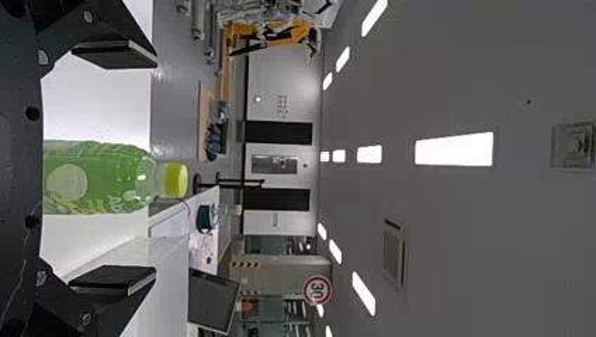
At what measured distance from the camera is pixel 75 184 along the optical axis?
0.233 m

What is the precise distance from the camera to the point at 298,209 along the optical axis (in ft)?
26.523
